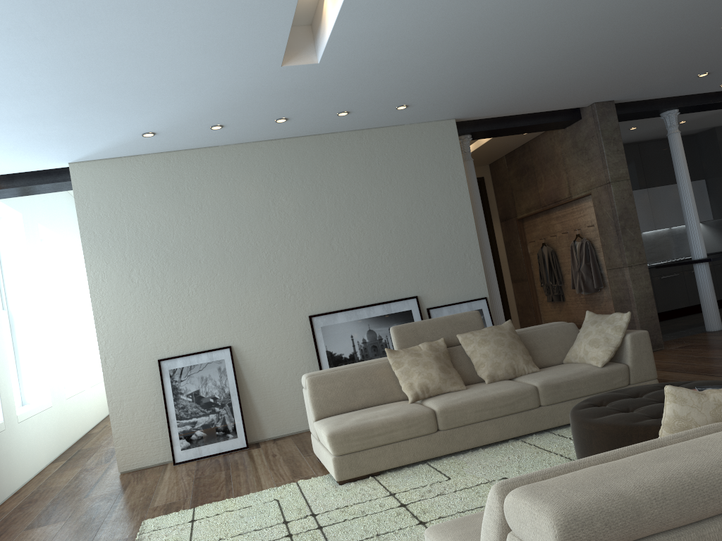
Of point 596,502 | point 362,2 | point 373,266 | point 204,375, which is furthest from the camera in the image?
point 373,266

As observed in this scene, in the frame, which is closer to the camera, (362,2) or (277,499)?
(362,2)

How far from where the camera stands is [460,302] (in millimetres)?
6755

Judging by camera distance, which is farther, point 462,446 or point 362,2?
point 462,446

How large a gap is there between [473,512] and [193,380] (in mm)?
3567

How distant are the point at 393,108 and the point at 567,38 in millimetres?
1742

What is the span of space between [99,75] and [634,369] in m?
4.35

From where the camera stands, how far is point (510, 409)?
443cm

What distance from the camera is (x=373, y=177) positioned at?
668cm

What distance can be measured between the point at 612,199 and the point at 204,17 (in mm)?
5382

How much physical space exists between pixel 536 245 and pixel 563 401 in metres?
5.16

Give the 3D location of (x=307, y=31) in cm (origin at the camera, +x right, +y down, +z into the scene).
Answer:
(-40, -179, 467)

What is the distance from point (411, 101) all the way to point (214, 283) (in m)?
2.62

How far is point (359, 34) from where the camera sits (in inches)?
169

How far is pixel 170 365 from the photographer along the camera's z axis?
6021 mm

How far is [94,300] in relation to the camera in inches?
234

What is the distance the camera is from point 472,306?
6776 mm

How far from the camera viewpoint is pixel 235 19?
3.75m

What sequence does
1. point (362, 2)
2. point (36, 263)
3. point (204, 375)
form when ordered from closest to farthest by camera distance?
point (362, 2) < point (204, 375) < point (36, 263)

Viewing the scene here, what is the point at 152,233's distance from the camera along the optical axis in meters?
6.12

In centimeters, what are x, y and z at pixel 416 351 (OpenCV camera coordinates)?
(43, 64, 489)

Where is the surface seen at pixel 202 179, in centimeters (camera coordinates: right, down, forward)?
(-159, -92, 627)
